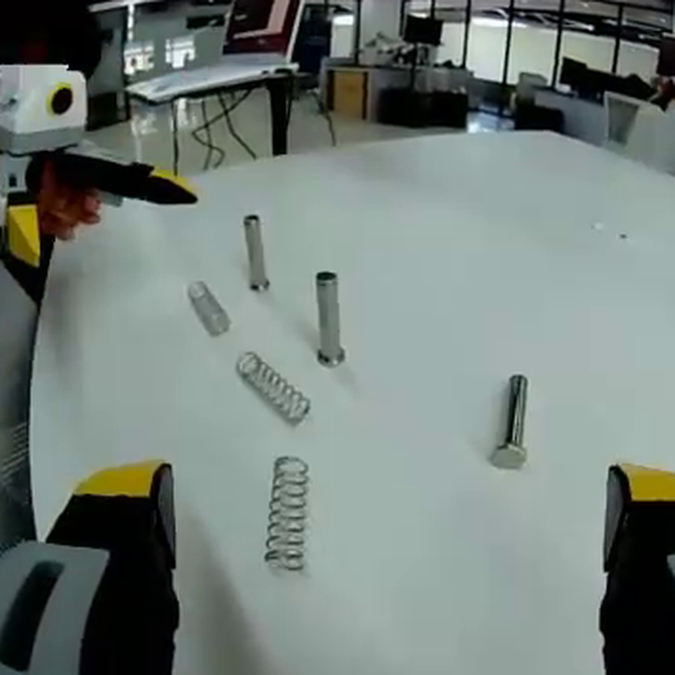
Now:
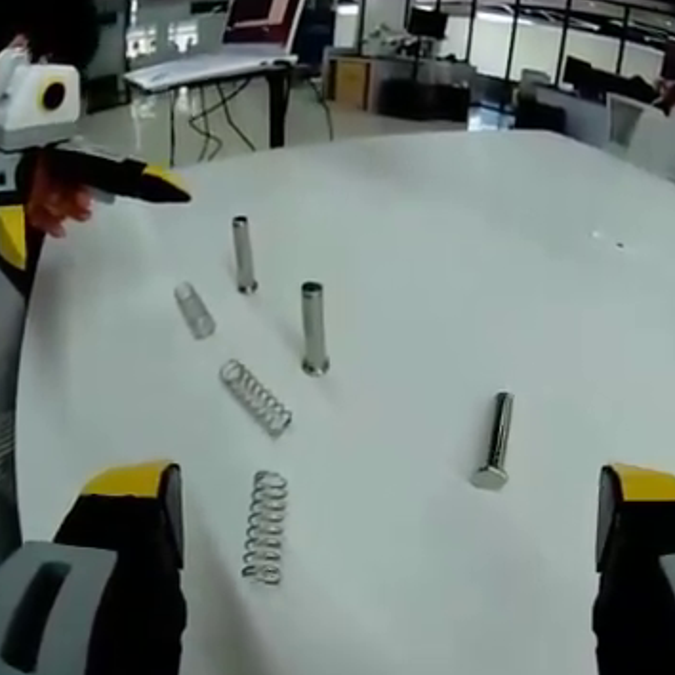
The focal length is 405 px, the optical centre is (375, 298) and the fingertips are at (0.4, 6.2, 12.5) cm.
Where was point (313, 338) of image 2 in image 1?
[328, 328]
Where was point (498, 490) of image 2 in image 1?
[517, 470]
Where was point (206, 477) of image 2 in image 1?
[218, 469]
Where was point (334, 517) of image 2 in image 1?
[355, 501]
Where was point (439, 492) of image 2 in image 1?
[458, 474]
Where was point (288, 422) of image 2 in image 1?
[307, 410]
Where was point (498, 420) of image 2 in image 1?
[514, 401]
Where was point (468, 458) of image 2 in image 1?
[486, 438]
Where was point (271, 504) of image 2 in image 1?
[292, 489]
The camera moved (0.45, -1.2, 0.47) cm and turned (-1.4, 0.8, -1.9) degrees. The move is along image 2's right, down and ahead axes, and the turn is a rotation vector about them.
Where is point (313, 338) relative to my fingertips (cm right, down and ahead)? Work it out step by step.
Match in image 1: (328, 328)
Lens distortion: small
Without the rotation = (328, 328) rotated by (1.4, -0.8, 1.9) degrees = (322, 316)
Disparity in y = 316 - 338 = -22 px
Pixels from centre = 316 - 298 = 18 px
Depth = (focal length * move down - pixels from centre * move ahead) / disparity = (405 * (-1.2) - 18 * 0.47) / (-22) = (-486 - 8.46) / (-22) = -494.46 / (-22) = 22.5 cm
Right of the camera = (x - centre x) * depth / focal length = (313 - 375) * 22.5 / 405 = -3.4 cm
Down from the camera = (y - centre y) * depth / focal length = (338 - 298) * 22.5 / 405 = 2.2 cm
Offset = (right, down, depth) - fingertips = (-3.4, 2.2, 22.5) - (0.4, 6.2, 12.5) = (-3.8, -4.0, 10.0) cm
Would closing now pinch that exact spot? no
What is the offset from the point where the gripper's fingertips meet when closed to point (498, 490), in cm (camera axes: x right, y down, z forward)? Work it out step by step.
Match in image 1: (517, 470)
Lens distortion: too large to triangulate
Estimated depth ≈ 17.4 cm
Right of the camera ≈ 6.0 cm
Down from the camera ≈ 9.4 cm
Offset = (right, down, depth) - fingertips = (6.0, 9.4, 17.4) - (0.4, 6.2, 12.5) = (5.6, 3.2, 4.9) cm
Would closing now pinch that exact spot? no
